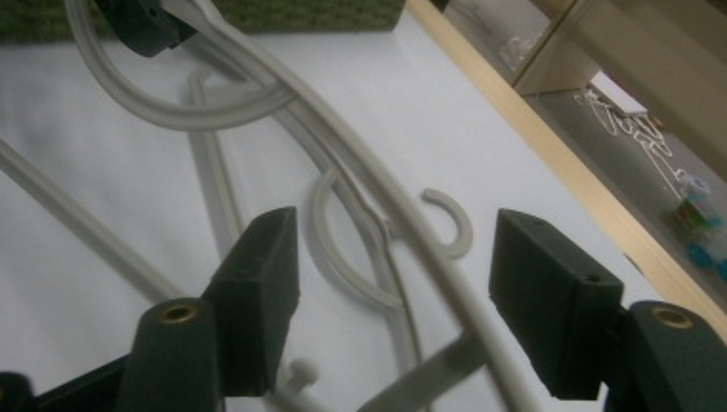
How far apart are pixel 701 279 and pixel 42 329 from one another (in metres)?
1.973

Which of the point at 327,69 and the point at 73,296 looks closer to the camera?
the point at 73,296

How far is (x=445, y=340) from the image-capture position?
272mm

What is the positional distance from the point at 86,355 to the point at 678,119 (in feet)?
5.711

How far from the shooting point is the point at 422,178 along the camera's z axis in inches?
14.08

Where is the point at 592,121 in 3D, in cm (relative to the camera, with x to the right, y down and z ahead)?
(110.5, -41.0, 201.0)

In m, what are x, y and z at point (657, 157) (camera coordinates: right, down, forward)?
(1.410, -0.234, 1.998)

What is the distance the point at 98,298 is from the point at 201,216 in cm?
7.5

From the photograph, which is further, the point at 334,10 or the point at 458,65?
the point at 458,65

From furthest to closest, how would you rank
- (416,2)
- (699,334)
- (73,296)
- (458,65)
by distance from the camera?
(416,2) > (458,65) > (73,296) > (699,334)

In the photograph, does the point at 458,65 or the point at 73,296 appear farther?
the point at 458,65

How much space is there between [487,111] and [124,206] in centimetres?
36.2

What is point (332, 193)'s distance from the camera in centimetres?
31.5

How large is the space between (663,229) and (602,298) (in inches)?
77.16

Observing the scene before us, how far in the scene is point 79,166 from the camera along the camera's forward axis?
0.259m

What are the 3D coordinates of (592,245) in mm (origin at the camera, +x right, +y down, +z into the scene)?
(208, 36, 378)

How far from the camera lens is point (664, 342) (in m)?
0.060

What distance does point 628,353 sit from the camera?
65 mm

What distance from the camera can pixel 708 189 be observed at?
6.239ft

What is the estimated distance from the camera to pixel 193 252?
0.823 ft

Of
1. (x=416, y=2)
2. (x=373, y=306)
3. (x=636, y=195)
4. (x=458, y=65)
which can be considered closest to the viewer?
(x=373, y=306)

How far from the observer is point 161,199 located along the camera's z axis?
0.265 meters

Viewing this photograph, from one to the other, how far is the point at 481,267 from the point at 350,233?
10.6 cm
